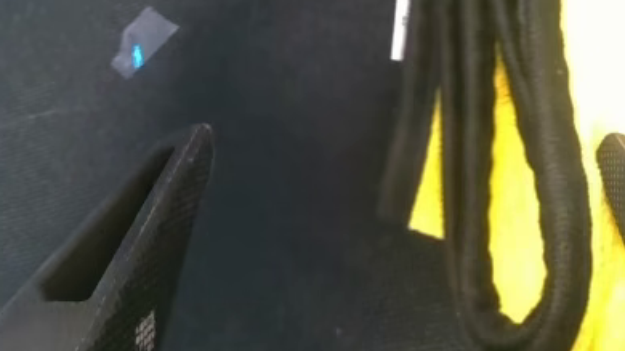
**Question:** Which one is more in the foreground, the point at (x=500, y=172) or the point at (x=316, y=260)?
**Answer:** point at (x=500, y=172)

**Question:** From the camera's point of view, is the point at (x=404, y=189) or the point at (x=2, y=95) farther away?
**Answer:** point at (x=2, y=95)

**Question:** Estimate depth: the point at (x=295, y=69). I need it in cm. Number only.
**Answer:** 16.8

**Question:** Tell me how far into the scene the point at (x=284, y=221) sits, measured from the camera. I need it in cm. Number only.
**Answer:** 16.3

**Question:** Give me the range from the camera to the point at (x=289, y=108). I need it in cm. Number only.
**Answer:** 16.7

